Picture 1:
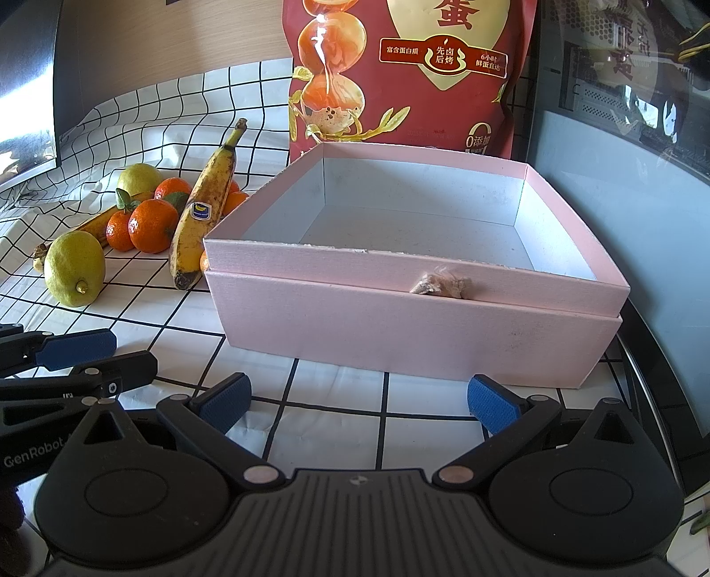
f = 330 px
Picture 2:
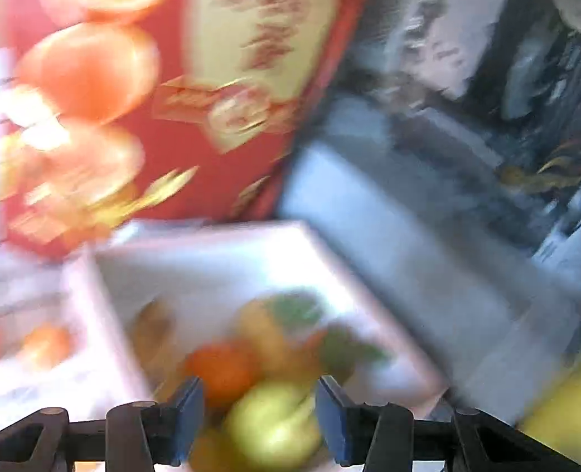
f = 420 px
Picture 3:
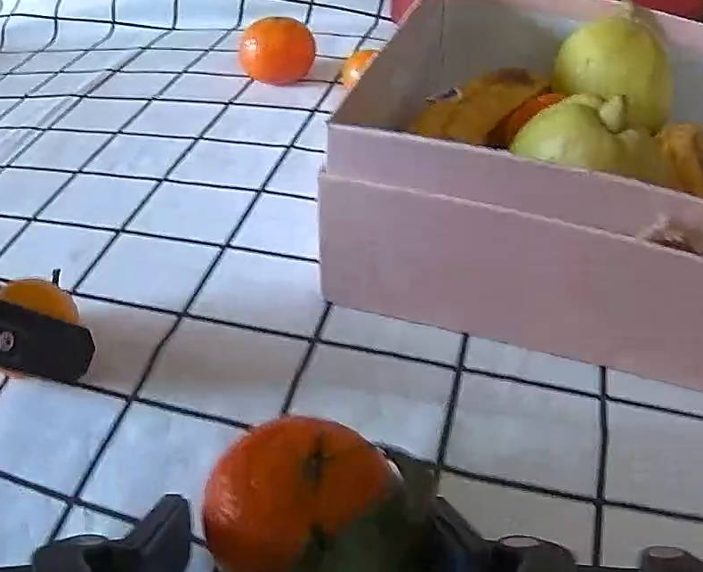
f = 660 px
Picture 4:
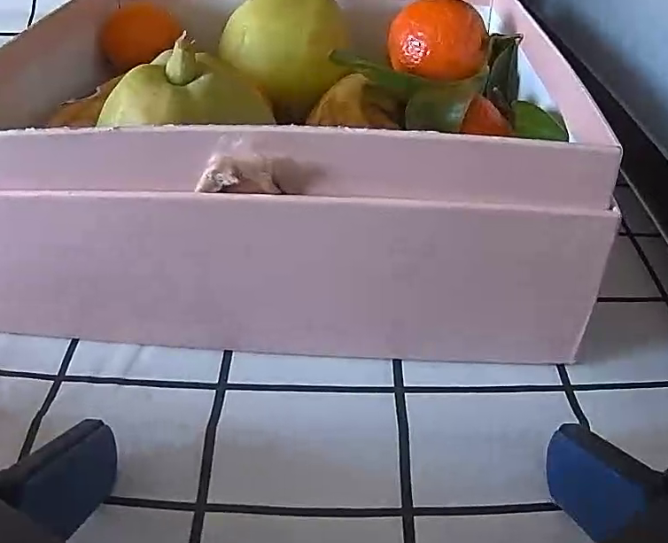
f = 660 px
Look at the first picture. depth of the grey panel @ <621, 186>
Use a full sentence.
The depth of the grey panel @ <621, 186> is 15.2 cm.
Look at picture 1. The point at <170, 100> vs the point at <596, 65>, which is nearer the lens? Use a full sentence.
Between the point at <170, 100> and the point at <596, 65>, the one more in the foreground is the point at <596, 65>.
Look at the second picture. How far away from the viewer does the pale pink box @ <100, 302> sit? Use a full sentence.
From the lens, the pale pink box @ <100, 302> is about 22.0 cm away.
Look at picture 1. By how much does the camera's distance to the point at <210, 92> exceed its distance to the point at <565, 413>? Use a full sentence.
The front-to-back separation from the point at <565, 413> back to the point at <210, 92> is 29.3 cm.
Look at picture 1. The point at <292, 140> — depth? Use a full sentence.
Looking through the camera, the point at <292, 140> is about 35.4 cm away.
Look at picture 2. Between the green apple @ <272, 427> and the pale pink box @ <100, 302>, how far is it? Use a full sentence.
The distance from the pale pink box @ <100, 302> to the green apple @ <272, 427> is 12.0 cm.
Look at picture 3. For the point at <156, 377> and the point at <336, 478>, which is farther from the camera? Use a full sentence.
Of the point at <156, 377> and the point at <336, 478>, the one with the larger depth is the point at <156, 377>.
